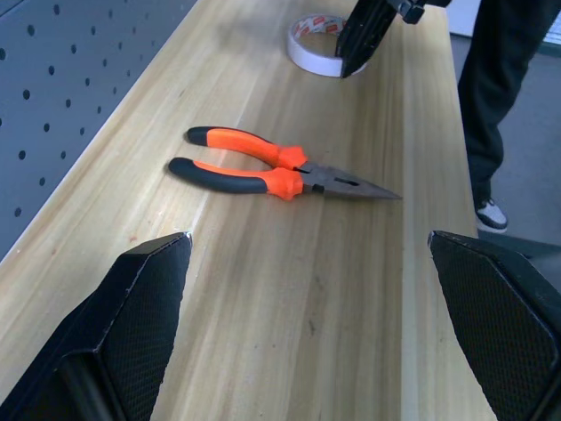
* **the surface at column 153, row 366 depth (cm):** 7.4
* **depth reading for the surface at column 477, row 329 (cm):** 7.8
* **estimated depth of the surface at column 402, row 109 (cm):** 30.8
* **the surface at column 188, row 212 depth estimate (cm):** 22.9
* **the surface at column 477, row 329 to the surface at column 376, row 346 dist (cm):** 12.2
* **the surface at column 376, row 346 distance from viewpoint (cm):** 19.0
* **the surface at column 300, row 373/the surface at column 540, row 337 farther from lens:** surface at column 300, row 373
